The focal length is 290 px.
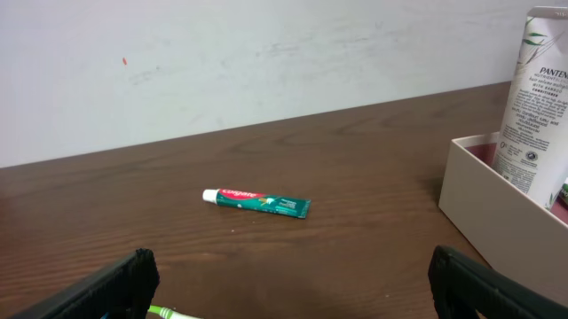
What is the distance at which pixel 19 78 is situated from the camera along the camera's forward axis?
520mm

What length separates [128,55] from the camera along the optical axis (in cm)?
52.5

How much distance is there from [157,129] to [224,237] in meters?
0.357

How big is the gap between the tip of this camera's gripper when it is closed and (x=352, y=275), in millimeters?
215

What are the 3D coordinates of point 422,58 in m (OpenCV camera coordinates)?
(0.285, -0.212, 0.599)

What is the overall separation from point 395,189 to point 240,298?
0.238 m

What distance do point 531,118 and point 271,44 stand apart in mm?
439

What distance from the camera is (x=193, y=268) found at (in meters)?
0.314

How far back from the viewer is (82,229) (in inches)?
15.60

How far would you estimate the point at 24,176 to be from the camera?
0.549 meters

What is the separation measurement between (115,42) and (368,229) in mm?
528

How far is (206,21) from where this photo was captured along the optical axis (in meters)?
0.515

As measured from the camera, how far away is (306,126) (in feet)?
1.923

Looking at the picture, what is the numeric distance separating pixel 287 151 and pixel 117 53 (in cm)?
35.9

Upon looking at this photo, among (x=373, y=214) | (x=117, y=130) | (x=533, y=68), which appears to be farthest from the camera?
(x=117, y=130)

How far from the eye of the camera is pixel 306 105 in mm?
619

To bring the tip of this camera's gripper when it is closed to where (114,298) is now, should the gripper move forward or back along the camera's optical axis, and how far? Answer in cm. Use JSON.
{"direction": "back", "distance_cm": 2.3}

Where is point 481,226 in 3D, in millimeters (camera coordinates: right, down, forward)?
(184, 62, 269)

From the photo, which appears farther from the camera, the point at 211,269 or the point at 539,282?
the point at 211,269

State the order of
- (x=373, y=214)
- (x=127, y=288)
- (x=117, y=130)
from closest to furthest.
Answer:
(x=127, y=288) → (x=373, y=214) → (x=117, y=130)

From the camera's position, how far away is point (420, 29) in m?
0.568

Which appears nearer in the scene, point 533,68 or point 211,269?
point 533,68

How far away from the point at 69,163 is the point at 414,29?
2.428ft

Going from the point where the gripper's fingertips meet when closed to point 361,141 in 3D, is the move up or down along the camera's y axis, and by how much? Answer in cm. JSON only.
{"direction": "up", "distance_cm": 6.7}

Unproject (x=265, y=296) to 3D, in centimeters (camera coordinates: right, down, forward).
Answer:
(-2.0, 13.1, 27.5)

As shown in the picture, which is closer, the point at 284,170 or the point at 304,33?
the point at 284,170

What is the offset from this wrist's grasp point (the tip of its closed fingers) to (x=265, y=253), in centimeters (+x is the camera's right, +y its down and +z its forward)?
(-2.2, 7.0, 22.4)
